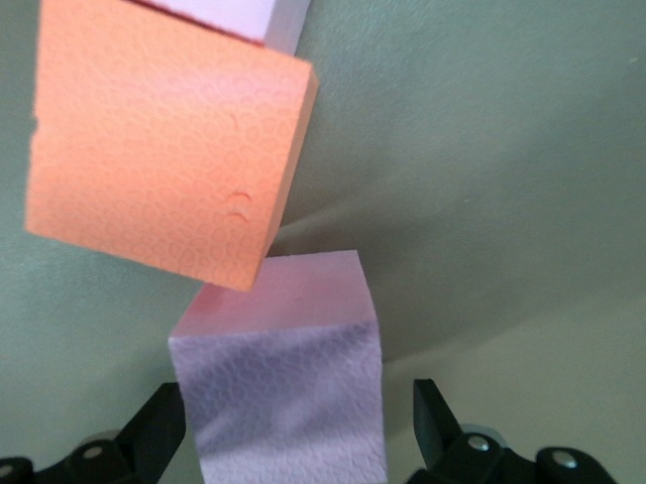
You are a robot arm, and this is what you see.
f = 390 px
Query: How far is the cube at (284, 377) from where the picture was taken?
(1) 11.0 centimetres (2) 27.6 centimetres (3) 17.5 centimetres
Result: (1)
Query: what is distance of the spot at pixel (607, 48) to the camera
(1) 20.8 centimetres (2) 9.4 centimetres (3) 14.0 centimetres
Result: (3)
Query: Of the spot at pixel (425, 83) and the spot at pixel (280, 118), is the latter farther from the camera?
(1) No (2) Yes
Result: (1)
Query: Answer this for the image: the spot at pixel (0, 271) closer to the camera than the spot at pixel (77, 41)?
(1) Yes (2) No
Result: (2)
